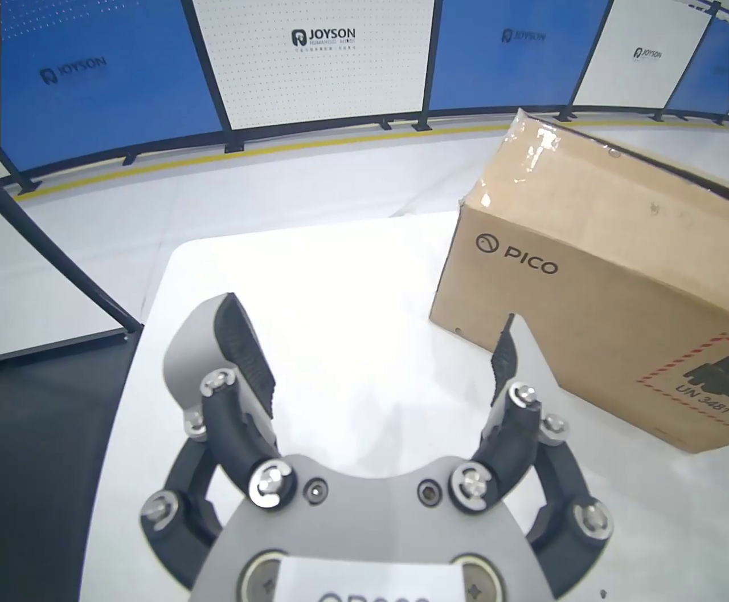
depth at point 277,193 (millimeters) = 1594
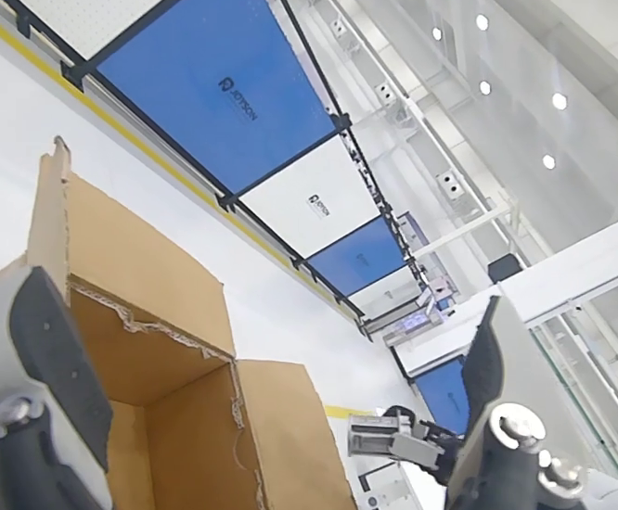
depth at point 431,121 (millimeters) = 7750
